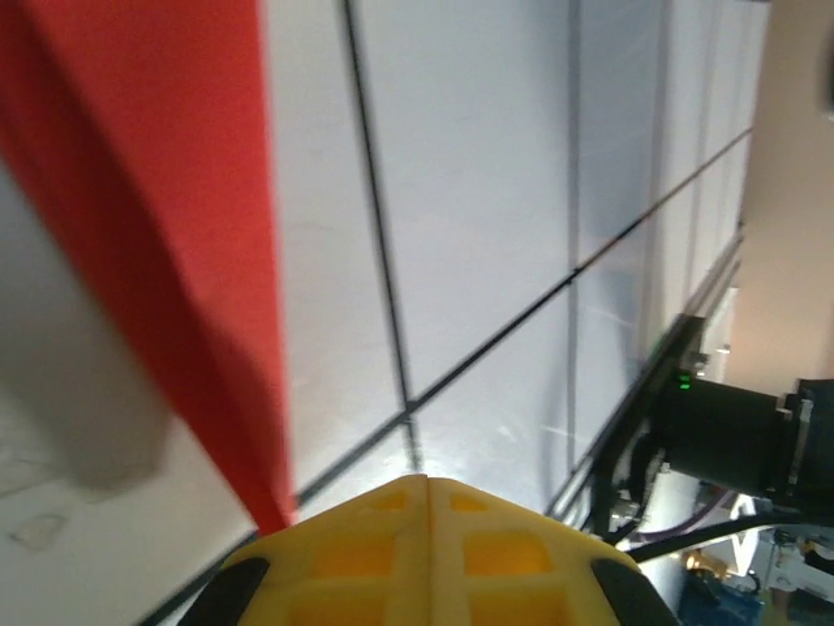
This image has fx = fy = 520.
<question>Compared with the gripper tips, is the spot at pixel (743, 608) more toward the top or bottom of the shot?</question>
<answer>bottom</answer>
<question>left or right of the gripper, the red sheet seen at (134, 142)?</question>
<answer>left</answer>
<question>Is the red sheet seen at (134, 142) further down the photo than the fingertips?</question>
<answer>no</answer>
